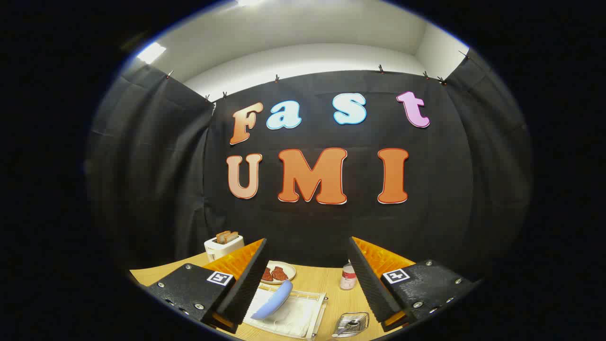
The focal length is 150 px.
[request] Is the wooden table near 326,283 nearer than 1000 mm to the camera or not?
[reply] Yes
[request] From the camera's viewpoint, is the point at 311,134 closer in than the toaster near 223,249?
[reply] No
[request] What distance separates the point at 420,231 from the camera in mm? Answer in a sentence.
[reply] The picture puts the point at 420,231 at a depth of 544 mm.
[request] Need depth of the point at 361,156 from the camera. Give it in mm. Answer in a sentence.
[reply] The camera is separated from the point at 361,156 by 649 mm.
[request] Determine whether the point at 389,121 is located at a distance greater than 1000 mm from the camera.
[reply] No
